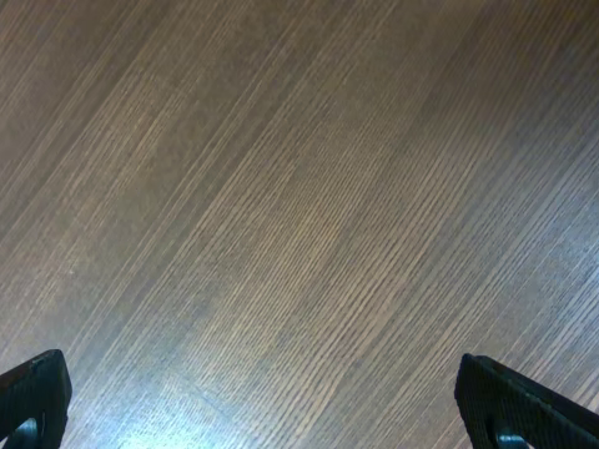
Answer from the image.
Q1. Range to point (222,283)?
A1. 27.7 centimeters.

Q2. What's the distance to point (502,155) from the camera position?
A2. 26.1 centimeters.

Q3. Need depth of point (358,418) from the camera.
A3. 25.8 centimeters.

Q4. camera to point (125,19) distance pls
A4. 30.6 centimeters.

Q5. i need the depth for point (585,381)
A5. 24.4 centimeters.

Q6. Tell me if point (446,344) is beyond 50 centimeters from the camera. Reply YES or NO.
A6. NO.

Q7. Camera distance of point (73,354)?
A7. 28.7 centimeters.

